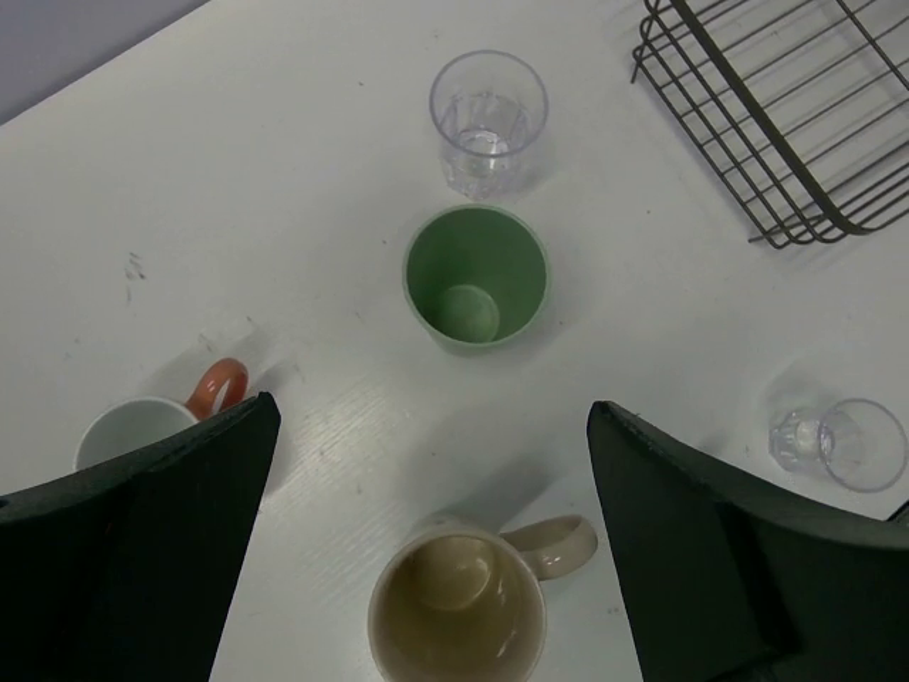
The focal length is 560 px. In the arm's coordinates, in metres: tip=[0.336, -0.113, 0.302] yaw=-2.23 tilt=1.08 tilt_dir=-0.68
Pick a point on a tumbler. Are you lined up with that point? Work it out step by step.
Tumbler: at (475, 280)
Going straight down, the gripper lands at: (434, 442)
Error right in the image ≈ 0.030 m
Error up in the image ≈ 0.127 m
Image right, in the arm's axes = (cos(yaw), sin(yaw)) = (cos(-2.23), sin(-2.23)) = (-0.612, -0.790)
Image up, in the arm's axes = (-sin(yaw), cos(yaw)) = (0.790, -0.612)
Move = error right × image right + error up × image up = 0.030 × (-0.612, -0.790) + 0.127 × (0.790, -0.612) = (0.082, -0.101) m
Target = tip + move = (0.336, -0.113) + (0.082, -0.101) = (0.418, -0.214) m
Distance to move = √(0.082² + (-0.101)²) = 0.130 m
Lined up (within 0.02 m)? 0.130 ≥ 0.02, so no
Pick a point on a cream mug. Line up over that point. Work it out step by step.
Cream mug: at (459, 611)
Going straight down, the gripper lands at: (434, 442)
Error right in the image ≈ 0.020 m
Error up in the image ≈ -0.122 m
Image right, in the arm's axes = (cos(yaw), sin(yaw)) = (cos(-2.23), sin(-2.23)) = (-0.612, -0.790)
Image up, in the arm's axes = (-sin(yaw), cos(yaw)) = (0.790, -0.612)
Move = error right × image right + error up × image up = 0.020 × (-0.612, -0.790) + (-0.122) × (0.790, -0.612) = (-0.109, 0.059) m
Target = tip + move = (0.336, -0.113) + (-0.109, 0.059) = (0.227, -0.054) m
Distance to move = √((-0.109)² + 0.059²) = 0.124 m
Already lined up (within 0.02 m)? 0.124 ≥ 0.02, so no
